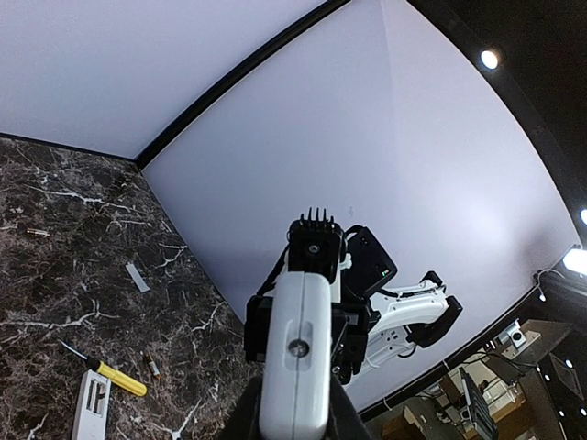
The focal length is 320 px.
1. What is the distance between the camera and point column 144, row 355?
In this image, the depth of point column 144, row 355 is roughly 17.2 inches.
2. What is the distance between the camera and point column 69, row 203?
In this image, the depth of point column 69, row 203 is roughly 19.4 inches.
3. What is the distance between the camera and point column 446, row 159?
In this image, the depth of point column 446, row 159 is roughly 29.1 inches.
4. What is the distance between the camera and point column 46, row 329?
In this image, the depth of point column 46, row 329 is roughly 12.2 inches.
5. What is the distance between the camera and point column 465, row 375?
In this image, the depth of point column 465, row 375 is roughly 26.3 inches.
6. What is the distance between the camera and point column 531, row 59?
In this image, the depth of point column 531, row 59 is roughly 65.2 inches.
